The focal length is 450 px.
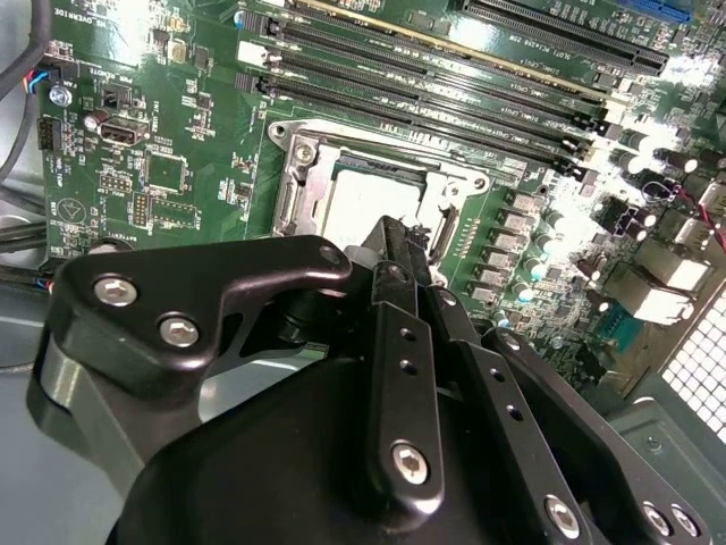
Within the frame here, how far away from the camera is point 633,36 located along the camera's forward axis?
18.4cm

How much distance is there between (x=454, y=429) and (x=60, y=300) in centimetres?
7.0

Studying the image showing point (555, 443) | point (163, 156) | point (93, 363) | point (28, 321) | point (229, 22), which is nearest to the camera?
point (93, 363)

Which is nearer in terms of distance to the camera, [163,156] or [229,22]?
[229,22]

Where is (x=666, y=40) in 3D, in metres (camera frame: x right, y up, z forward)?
(0.127, 0.096, 0.186)

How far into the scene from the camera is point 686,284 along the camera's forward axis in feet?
0.694

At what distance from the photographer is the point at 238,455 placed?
6.3cm

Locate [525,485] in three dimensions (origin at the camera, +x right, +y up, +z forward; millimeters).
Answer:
(25, -32, 67)

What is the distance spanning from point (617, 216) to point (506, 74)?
0.292 ft

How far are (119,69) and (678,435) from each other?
290 mm

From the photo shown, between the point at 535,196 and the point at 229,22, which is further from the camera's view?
the point at 535,196

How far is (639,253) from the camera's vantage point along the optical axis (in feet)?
0.755

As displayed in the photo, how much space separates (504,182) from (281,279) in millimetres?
147

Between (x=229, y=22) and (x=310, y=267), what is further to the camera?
(x=229, y=22)

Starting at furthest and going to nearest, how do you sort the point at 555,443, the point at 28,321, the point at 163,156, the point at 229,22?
the point at 28,321 → the point at 163,156 → the point at 229,22 → the point at 555,443

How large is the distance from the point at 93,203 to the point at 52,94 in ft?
0.155

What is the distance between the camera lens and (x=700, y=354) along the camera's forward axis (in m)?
0.209

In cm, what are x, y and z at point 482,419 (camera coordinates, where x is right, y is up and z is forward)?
(2.2, -2.7, 8.2)

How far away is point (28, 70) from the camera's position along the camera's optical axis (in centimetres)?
15.6

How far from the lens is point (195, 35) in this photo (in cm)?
17.3

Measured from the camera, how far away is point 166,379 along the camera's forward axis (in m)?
0.067

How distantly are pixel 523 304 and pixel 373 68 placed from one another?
0.146 metres

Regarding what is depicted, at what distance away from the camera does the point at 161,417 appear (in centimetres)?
6.8
